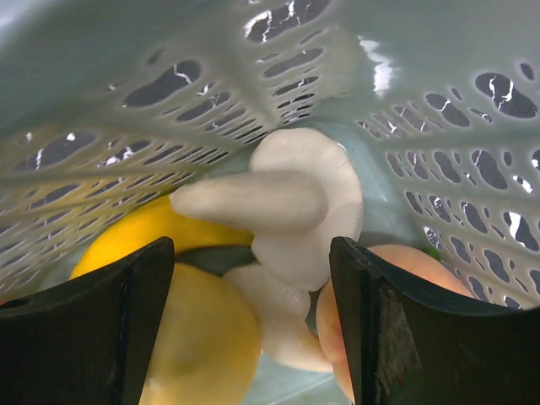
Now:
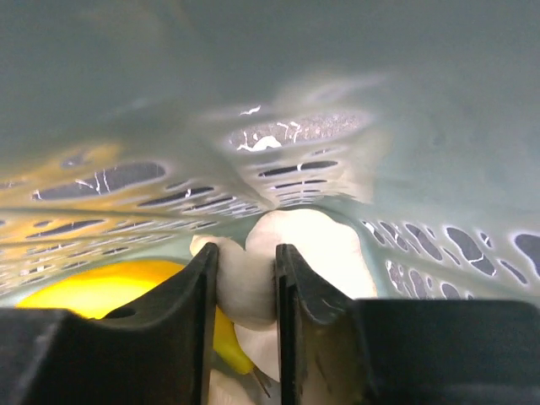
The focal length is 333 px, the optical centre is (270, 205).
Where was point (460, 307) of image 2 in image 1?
on the gripper
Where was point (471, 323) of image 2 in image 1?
on the gripper
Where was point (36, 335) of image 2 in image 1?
on the gripper
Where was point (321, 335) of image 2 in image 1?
on the gripper
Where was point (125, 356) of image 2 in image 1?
on the gripper
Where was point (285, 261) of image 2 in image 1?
on the gripper
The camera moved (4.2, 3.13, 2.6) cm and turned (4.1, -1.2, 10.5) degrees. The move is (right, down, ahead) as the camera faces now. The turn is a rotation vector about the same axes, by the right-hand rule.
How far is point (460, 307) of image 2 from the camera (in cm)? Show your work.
In image 1: it moves with the camera, so can't triangulate
Depth by eye ~ 3.4 cm
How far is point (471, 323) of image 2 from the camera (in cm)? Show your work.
In image 1: it moves with the camera, so can't triangulate
Depth by eye ~ 3.3 cm
